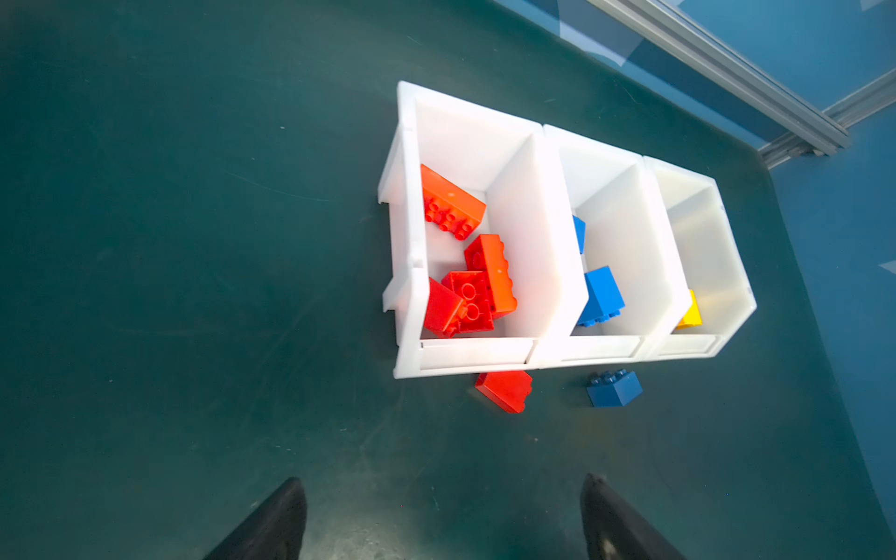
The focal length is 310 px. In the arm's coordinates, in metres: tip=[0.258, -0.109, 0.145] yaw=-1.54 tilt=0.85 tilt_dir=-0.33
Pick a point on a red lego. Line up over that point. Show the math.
Red lego: at (505, 388)
Where the gripper would land: (364, 443)
Error right in the picture ~ 0.105 m
Error up in the picture ~ 0.035 m
Picture right, in the arm's axes = (cos(yaw), sin(yaw)) = (cos(-1.54), sin(-1.54)) = (0.031, -1.000)
Picture up, in the arm's axes = (-sin(yaw), cos(yaw)) = (1.000, 0.031)
Move = error right * picture right + error up * picture up = 0.105 * (0.031, -1.000) + 0.035 * (1.000, 0.031) = (0.038, -0.104) m
Target = tip + move = (0.258, -0.109) + (0.038, -0.104) = (0.296, -0.213) m
Distance to move = sqrt(0.038**2 + (-0.104)**2) = 0.111 m
Lined up before the move (within 0.02 m)? 0.111 >= 0.02, so no
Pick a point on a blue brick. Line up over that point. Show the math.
Blue brick: at (614, 389)
Where the gripper would land: (364, 443)
Error right in the picture ~ 0.208 m
Error up in the picture ~ 0.035 m
Picture right, in the arm's axes = (cos(yaw), sin(yaw)) = (cos(-1.54), sin(-1.54)) = (0.031, -1.000)
Picture up, in the arm's axes = (-sin(yaw), cos(yaw)) = (1.000, 0.031)
Move = error right * picture right + error up * picture up = 0.208 * (0.031, -1.000) + 0.035 * (1.000, 0.031) = (0.041, -0.207) m
Target = tip + move = (0.258, -0.109) + (0.041, -0.207) = (0.299, -0.316) m
Distance to move = sqrt(0.041**2 + (-0.207)**2) = 0.211 m
Lined up before the move (within 0.02 m)? 0.211 >= 0.02, so no
